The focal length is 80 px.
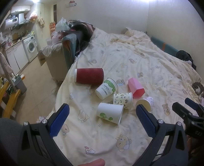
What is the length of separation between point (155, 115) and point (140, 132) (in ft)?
0.382

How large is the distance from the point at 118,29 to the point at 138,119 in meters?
1.692

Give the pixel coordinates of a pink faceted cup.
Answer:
(136,88)

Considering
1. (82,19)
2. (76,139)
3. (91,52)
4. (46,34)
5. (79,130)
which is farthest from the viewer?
(46,34)

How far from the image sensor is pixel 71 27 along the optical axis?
904 millimetres

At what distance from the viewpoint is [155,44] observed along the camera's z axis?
1.157 meters

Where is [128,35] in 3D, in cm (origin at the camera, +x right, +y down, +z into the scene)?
(47.0, -82.2, 117.2)

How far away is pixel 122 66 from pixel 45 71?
150.4 centimetres

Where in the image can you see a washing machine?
[30,46]

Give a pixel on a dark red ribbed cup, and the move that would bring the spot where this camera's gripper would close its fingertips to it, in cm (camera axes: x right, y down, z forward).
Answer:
(89, 76), offset (-5.6, -5.9, 19.8)

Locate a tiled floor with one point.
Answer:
[34, 87]

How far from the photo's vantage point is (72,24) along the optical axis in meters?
0.933

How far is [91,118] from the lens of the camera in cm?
25.7

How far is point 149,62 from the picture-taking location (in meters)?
0.586

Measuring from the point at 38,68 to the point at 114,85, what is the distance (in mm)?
1895

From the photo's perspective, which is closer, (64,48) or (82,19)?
(64,48)

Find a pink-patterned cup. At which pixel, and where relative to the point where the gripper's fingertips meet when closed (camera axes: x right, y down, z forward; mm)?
(145, 102), offset (168, 47, 136)

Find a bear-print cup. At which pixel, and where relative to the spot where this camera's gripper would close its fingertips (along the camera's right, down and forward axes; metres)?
(122, 100), offset (0.074, 0.032, 0.140)

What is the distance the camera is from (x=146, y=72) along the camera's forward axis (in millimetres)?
488

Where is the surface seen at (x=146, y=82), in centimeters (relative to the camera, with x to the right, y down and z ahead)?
(26.5, 0.0, 42.5)

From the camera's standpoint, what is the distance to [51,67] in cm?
80.7

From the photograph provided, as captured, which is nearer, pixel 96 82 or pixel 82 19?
pixel 96 82

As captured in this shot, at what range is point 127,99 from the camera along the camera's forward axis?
26.7 centimetres
